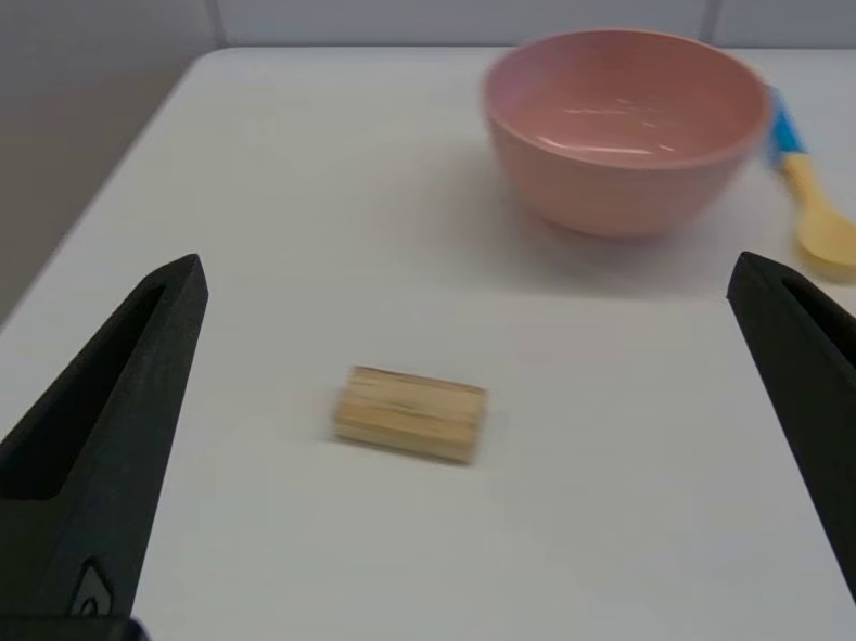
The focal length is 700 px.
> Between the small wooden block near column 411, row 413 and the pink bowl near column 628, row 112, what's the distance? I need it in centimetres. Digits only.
25.2
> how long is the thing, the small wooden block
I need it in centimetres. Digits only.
6.0
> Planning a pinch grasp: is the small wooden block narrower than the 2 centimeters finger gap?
no
